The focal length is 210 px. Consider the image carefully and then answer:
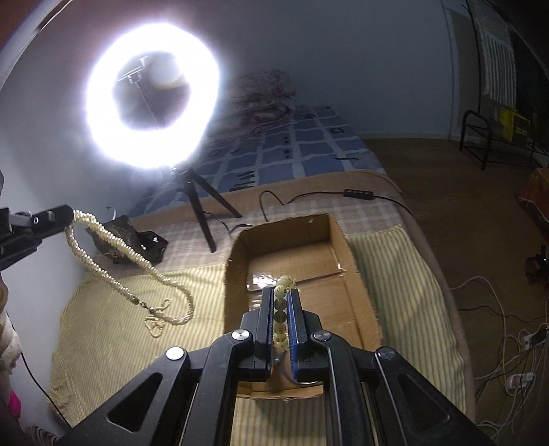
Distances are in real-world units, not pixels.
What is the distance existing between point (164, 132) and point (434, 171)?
1425 mm

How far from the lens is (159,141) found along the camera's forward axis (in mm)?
311

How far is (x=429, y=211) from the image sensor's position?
0.815 meters

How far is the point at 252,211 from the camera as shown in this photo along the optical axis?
19.99 inches

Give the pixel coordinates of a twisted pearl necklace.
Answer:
(103,247)

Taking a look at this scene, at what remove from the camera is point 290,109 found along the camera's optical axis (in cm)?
93.9

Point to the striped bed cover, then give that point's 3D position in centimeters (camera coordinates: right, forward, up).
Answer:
(110, 329), at (-37.8, 33.6, -20.8)

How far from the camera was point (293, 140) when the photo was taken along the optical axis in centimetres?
83.5

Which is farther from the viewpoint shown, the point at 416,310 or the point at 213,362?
the point at 416,310

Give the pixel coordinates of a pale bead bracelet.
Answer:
(282,309)

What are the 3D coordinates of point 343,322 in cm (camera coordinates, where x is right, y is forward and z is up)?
(9.3, 26.7, -11.6)

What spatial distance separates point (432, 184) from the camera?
3.082 ft

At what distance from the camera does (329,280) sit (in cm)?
32.0

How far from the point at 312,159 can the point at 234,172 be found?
0.284 metres

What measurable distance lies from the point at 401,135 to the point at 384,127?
18.5 centimetres

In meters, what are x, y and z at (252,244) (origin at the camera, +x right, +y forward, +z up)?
(-0.042, 0.376, -0.010)

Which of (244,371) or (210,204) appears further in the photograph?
(210,204)

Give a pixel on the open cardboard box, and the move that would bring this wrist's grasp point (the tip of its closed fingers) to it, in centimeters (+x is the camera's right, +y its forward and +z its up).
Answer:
(357,274), offset (10.3, 12.4, -1.0)

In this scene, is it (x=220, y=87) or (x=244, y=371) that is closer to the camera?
(x=244, y=371)

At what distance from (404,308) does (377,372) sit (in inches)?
9.92

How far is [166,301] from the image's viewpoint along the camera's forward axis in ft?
1.206
